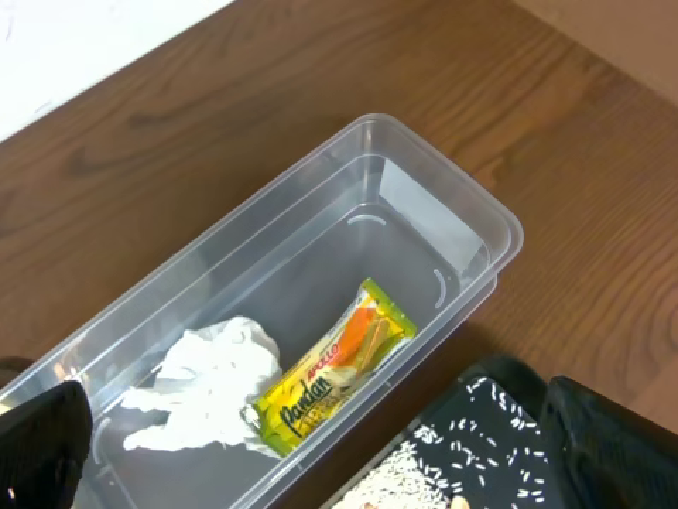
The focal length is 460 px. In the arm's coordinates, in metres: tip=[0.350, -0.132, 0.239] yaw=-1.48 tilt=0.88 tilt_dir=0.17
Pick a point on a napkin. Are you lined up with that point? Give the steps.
Napkin: at (205, 375)
Spot straight below the gripper: (341, 457)
Offset right in the image ≈ -0.093 m
Offset up in the image ≈ 0.052 m
Image right, in the arm's axes = (cos(yaw), sin(yaw)) = (cos(-1.48), sin(-1.48)) = (0.091, -0.996)
Image up, in the arm's axes = (-sin(yaw), cos(yaw)) = (0.996, 0.091)
Move = offset right × image right + offset up × image up = -0.093 × (0.091, -0.996) + 0.052 × (0.996, 0.091) = (0.043, 0.097) m
Target = tip + move = (0.350, -0.132) + (0.043, 0.097) = (0.393, -0.035) m
Distance to move = √(0.043² + 0.097²) = 0.106 m
Lined up (within 0.02 m)? 0.106 ≥ 0.02, so no
